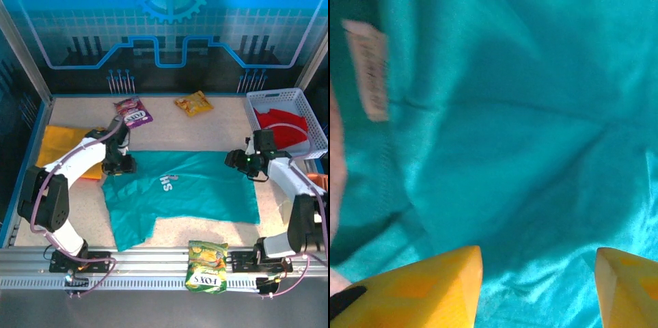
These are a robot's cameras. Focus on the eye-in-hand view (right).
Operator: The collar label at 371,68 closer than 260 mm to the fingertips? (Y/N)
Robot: Y
